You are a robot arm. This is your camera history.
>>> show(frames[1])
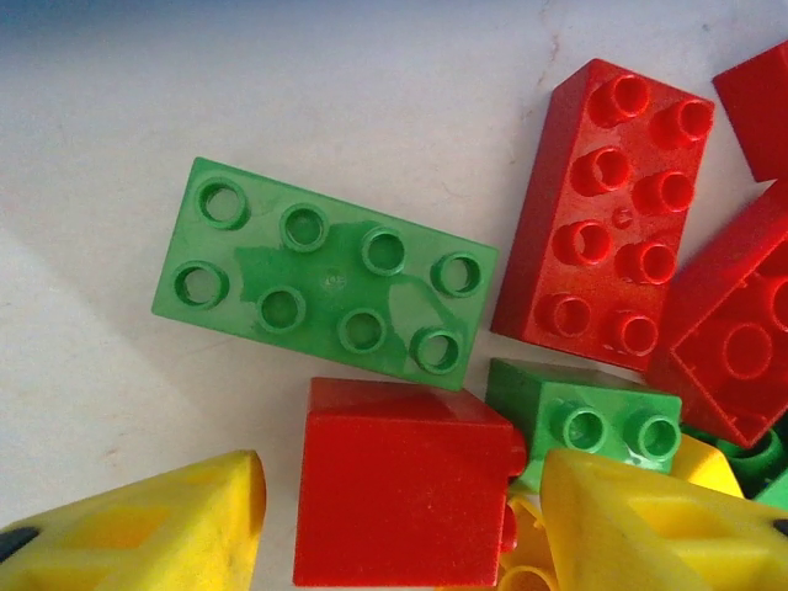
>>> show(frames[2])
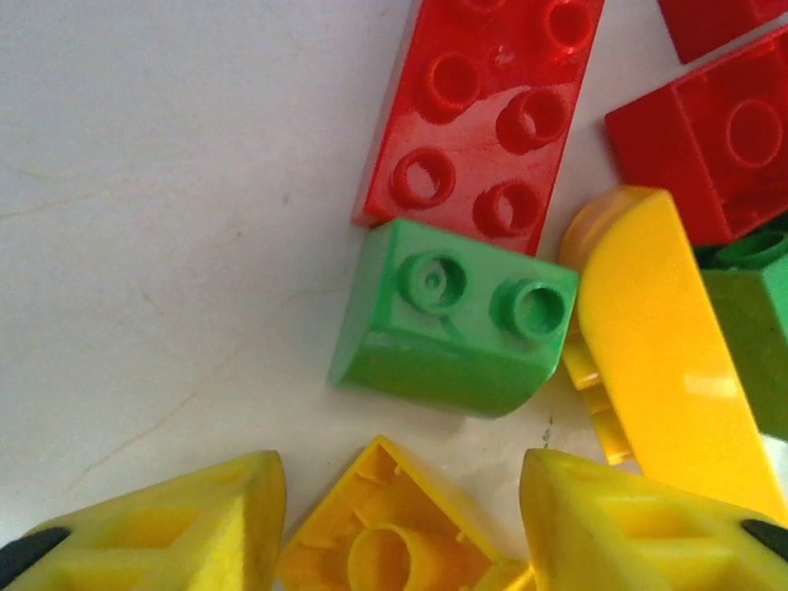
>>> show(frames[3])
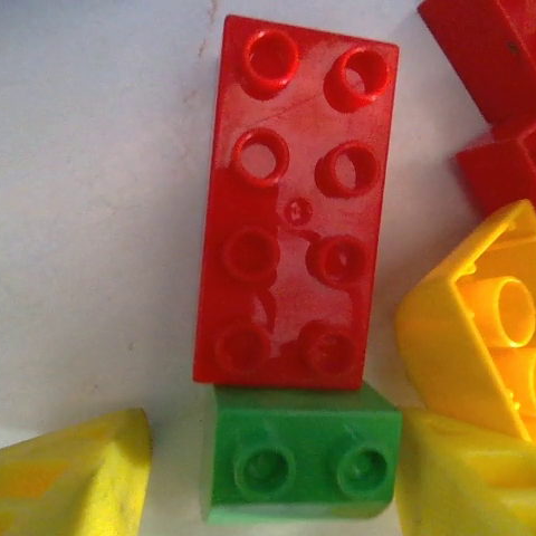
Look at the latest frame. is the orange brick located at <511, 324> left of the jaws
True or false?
false
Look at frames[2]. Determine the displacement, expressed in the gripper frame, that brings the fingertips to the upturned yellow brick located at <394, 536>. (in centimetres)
left 0.1 cm, down 0.2 cm, back 1.2 cm
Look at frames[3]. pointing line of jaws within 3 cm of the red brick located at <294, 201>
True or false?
false
